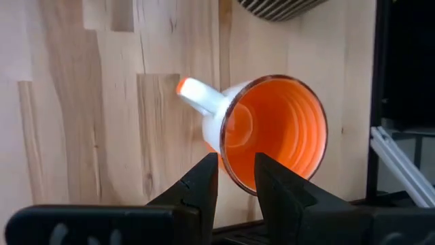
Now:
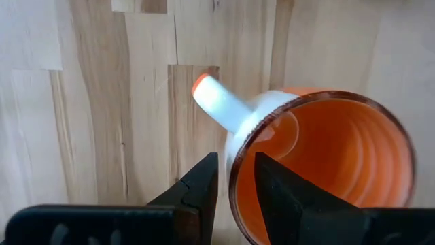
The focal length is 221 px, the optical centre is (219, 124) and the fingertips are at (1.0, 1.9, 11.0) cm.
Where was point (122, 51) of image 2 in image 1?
[94, 63]
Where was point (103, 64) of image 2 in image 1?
[76, 74]
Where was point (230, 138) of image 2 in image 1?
[210, 120]
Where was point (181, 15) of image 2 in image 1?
[146, 33]
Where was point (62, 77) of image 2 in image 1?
[32, 88]
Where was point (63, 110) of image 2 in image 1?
[32, 120]
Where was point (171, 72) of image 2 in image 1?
[140, 80]
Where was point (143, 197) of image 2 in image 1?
[117, 197]
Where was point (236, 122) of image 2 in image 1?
[215, 106]
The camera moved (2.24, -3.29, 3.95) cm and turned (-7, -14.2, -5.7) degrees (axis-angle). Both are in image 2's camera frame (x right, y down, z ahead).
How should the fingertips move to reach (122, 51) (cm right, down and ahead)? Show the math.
Same point in image 1: (94, 63)
Lens distortion: small
Without the rotation = (94, 63) rotated by (7, 14.2, 5.7) degrees = (162, 31)
Disparity in x = 162 - 122 = 40 px
Pixels from centre = 162 - 219 = -57 px
Depth = (focal length · move right - pixels from centre · move ahead) / disparity = (221 · 2.24 - (-57) · 3.95) / 40 = (495.04 - (-225.15)) / 40 = 720.19 / 40 = 18.0 cm
Right of the camera = (x - centre x) · depth / focal length = (122 - 219) · 18.0 / 221 = -7.9 cm
Down from the camera = (y - centre y) · depth / focal length = (51 - 124) · 18.0 / 221 = -5.9 cm
From the fingertips = (right, down, depth) - fingertips = (-7.9, -5.9, 18.0) - (1.0, 1.9, 11.0) = (-8.9, -7.8, 7.0) cm
Would the fingertips close on that exact spot? no
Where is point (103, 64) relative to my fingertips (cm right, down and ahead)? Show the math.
Same point in image 1: (76, 74)
Lens distortion: small
Without the rotation = (76, 74) rotated by (7, 14.2, 5.7) degrees = (147, 42)
Disparity in x = 147 - 103 = 44 px
Pixels from centre = 147 - 219 = -72 px
Depth = (focal length · move right - pixels from centre · move ahead) / disparity = (221 · 2.24 - (-72) · 3.95) / 44 = (495.04 - (-284.4)) / 44 = 779.44 / 44 = 17.7 cm
Right of the camera = (x - centre x) · depth / focal length = (103 - 219) · 17.7 / 221 = -9.3 cm
Down from the camera = (y - centre y) · depth / focal length = (64 - 124) · 17.7 / 221 = -4.8 cm
From the fingertips = (right, down, depth) - fingertips = (-9.3, -4.8, 17.7) - (1.0, 1.9, 11.0) = (-10.3, -6.7, 6.7) cm
Would the fingertips close on that exact spot? no
